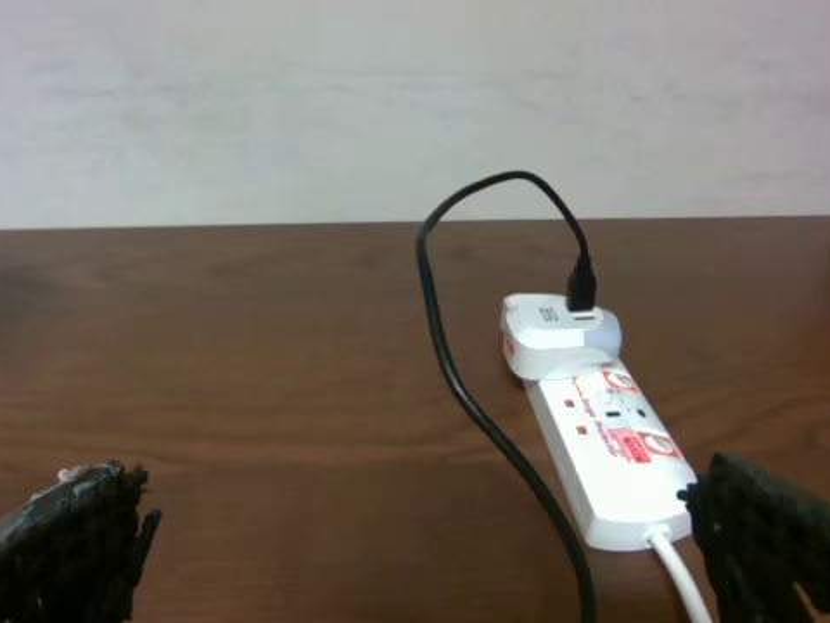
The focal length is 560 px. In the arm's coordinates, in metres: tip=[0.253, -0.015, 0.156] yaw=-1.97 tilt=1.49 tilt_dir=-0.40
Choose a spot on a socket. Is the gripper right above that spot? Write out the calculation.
Socket: pixel (618, 440)
Going straight down, the gripper lands: below the picture
Offset right in the picture ~ 0.112 m
Offset up in the picture ~ 0.166 m
Picture right, in the arm's axes = (cos(yaw), sin(yaw)) = (cos(-1.97), sin(-1.97)) = (-0.389, -0.921)
Picture up, in the arm's axes = (-sin(yaw), cos(yaw)) = (0.921, -0.389)
Move = offset right * picture right + offset up * picture up = 0.112 * (-0.389, -0.921) + 0.166 * (0.921, -0.389) = (0.109, -0.168) m
Goal = tip + move = (0.253, -0.015) + (0.109, -0.168) = (0.362, -0.183) m
Length of the move = sqrt(0.109**2 + (-0.168)**2) = 0.200 m
Lined up (within 0.02 m)? 0.200 >= 0.02, so no
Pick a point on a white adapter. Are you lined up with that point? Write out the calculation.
White adapter: pixel (566, 329)
Going straight down, the gripper lands: below the picture
Offset right in the picture ~ 0.094 m
Offset up in the picture ~ 0.226 m
Picture right, in the arm's axes = (cos(yaw), sin(yaw)) = (cos(-1.97), sin(-1.97)) = (-0.389, -0.921)
Picture up, in the arm's axes = (-sin(yaw), cos(yaw)) = (0.921, -0.389)
Move = offset right * picture right + offset up * picture up = 0.094 * (-0.389, -0.921) + 0.226 * (0.921, -0.389) = (0.172, -0.174) m
Goal = tip + move = (0.253, -0.015) + (0.172, -0.174) = (0.425, -0.189) m
Length of the move = sqrt(0.172**2 + (-0.174)**2) = 0.245 m
Lined up (within 0.02 m)? 0.245 >= 0.02, so no
